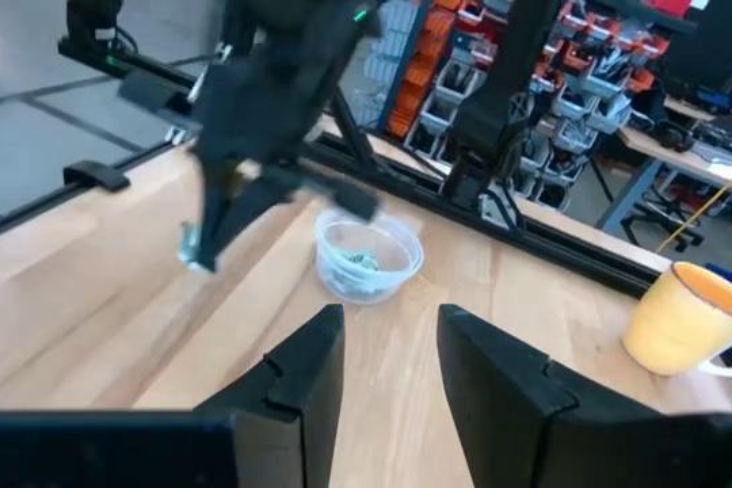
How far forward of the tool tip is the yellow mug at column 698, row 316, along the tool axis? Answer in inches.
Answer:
10.4 in
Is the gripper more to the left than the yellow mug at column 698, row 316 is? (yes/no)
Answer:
yes
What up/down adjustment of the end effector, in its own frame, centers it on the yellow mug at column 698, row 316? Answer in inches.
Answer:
down: 5.9 in
